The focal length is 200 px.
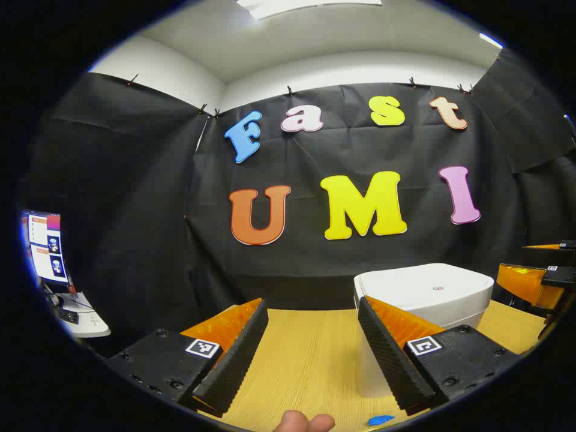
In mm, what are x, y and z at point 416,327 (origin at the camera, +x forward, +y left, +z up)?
(76, -73, -76)

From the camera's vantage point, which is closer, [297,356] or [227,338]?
[227,338]

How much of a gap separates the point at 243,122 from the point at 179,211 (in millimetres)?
627

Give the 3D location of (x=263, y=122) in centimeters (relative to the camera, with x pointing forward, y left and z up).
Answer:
(89.8, 14.5, 55.9)

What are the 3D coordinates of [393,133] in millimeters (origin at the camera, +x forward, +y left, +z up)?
(697, -459, 433)

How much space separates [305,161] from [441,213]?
632mm

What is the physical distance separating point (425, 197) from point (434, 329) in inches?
28.63

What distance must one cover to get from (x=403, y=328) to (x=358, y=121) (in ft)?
3.086

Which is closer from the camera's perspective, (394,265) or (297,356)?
(297,356)

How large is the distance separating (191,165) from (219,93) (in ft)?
2.471

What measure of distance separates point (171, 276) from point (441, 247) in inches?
46.26

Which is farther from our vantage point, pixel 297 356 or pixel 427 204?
pixel 427 204

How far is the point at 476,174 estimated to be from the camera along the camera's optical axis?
0.512m

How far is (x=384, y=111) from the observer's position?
2.373 ft

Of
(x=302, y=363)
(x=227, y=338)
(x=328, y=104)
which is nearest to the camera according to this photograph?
(x=227, y=338)

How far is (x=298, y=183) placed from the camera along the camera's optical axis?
0.811 metres

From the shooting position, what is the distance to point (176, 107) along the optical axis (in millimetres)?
801

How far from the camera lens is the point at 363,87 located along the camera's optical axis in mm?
786

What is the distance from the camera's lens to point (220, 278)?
836mm

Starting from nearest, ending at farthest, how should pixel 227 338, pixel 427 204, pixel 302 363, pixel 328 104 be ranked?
pixel 227 338 → pixel 302 363 → pixel 427 204 → pixel 328 104

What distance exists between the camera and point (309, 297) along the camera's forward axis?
71.4cm

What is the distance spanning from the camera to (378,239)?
2.171 ft

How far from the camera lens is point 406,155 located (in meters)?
0.666
